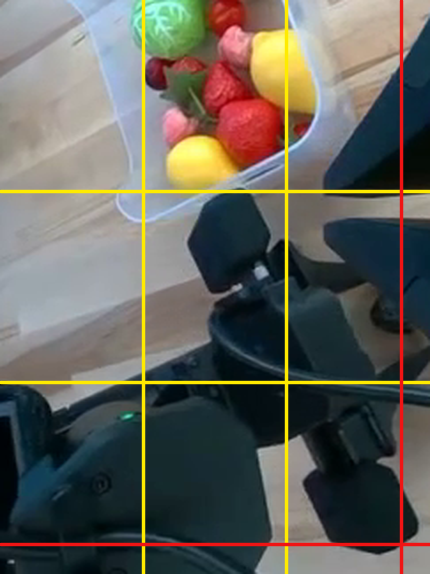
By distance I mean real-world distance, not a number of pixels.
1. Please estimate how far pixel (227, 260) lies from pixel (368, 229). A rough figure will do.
7in.
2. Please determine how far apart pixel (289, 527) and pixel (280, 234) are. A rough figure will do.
8in.
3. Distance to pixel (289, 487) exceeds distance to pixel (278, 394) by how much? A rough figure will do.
6in.
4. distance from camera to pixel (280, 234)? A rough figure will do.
15in.
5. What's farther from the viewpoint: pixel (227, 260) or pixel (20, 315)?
Pixel (20, 315).
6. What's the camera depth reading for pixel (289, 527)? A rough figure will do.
15in.
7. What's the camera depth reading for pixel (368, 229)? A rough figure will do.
3in.
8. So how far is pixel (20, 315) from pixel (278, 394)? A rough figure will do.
13in.
